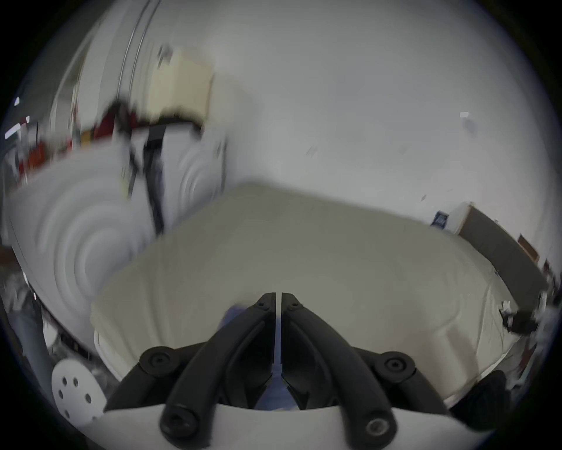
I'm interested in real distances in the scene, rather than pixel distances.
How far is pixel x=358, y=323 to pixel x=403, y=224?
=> 37.0 in
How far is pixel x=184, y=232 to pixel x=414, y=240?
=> 45.5 in
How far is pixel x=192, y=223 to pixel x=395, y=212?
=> 53.1 in
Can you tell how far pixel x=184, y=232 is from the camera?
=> Maybe 21.2 in.
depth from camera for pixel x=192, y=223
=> 23.4 in, roughly.
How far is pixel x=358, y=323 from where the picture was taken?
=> Looks like 13.2 in.
